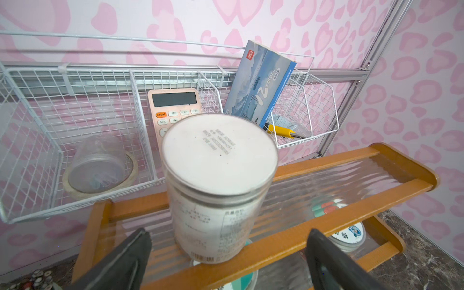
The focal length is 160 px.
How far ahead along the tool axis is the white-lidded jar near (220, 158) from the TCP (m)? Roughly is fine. 0.03 meters
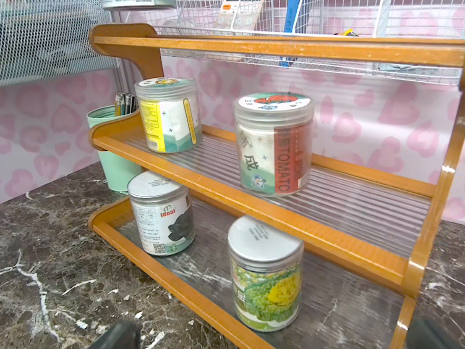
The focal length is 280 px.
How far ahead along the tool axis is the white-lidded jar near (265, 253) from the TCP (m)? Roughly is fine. 0.16 meters
